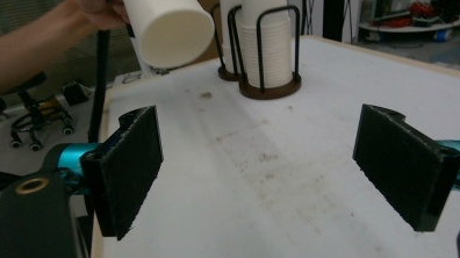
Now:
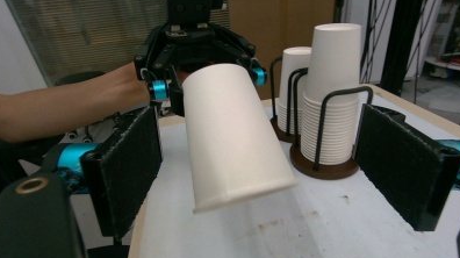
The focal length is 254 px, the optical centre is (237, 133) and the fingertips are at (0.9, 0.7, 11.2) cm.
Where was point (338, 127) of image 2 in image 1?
[275, 48]
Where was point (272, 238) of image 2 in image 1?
[229, 144]
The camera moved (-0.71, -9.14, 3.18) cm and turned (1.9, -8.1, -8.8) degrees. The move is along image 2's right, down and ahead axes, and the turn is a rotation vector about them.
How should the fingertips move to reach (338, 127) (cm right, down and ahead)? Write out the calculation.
In image 1: (275, 48)
Lens distortion: small
Corrected for the turn = (275, 48) rotated by (-1.9, 8.1, 8.8) degrees = (324, 64)
Parallax in y = 64 − 127 = -63 px
Pixels from centre = 64 − 133 = -69 px
Depth = (focal length × move down − pixels from centre × move ahead) / parallax = (254 × (-9.14) − (-69) × 3.18) / (-63) = (-2321.56 − (-219.42)) / (-63) = -2102.14 / (-63) = 33.4 cm
Right of the camera = (x − centre x) × depth / focal length = (338 − 237) × 33.4 / 254 = 13.3 cm
Down from the camera = (y − centre y) × depth / focal length = (127 − 133) × 33.4 / 254 = -0.8 cm
Offset = (right, down, depth) − fingertips = (13.3, -0.8, 33.4) − (0.9, 0.7, 11.2) = (12.4, -1.5, 22.2) cm
Is that point where the fingertips would close? no
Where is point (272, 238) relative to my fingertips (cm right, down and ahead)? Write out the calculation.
In image 1: (229, 144)
Lens distortion: small
Corrected for the turn = (229, 144) rotated by (-1.9, 8.1, 8.8) degrees = (263, 154)
Parallax in y = 154 − 238 = -84 px
Pixels from centre = 154 − 133 = 21 px
Depth = (focal length × move down − pixels from centre × move ahead) / parallax = (254 × (-9.14) − 21 × 3.18) / (-84) = (-2321.56 − 66.78) / (-84) = -2388.34 / (-84) = 28.4 cm
Right of the camera = (x − centre x) × depth / focal length = (272 − 237) × 28.4 / 254 = 3.9 cm
Down from the camera = (y − centre y) × depth / focal length = (238 − 133) × 28.4 / 254 = 11.7 cm
Offset = (right, down, depth) − fingertips = (3.9, 11.7, 28.4) − (0.9, 0.7, 11.2) = (3.0, 11.0, 17.2) cm
Is that point where the fingertips would close? no
